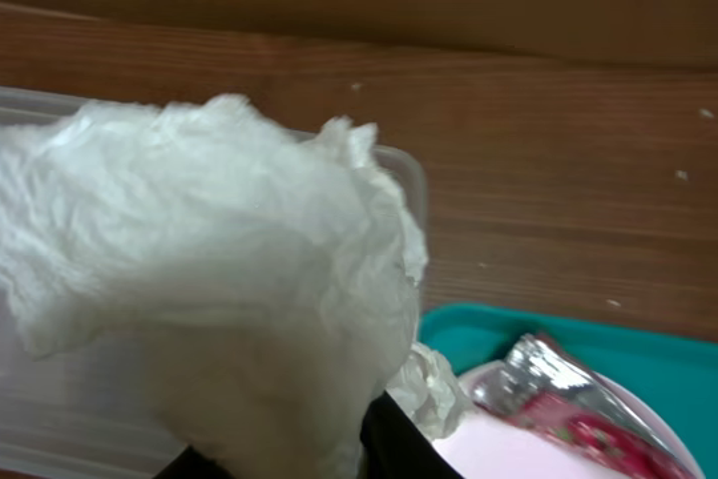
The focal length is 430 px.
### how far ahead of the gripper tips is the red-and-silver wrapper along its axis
About 13.6 centimetres.

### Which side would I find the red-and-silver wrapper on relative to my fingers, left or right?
Right.

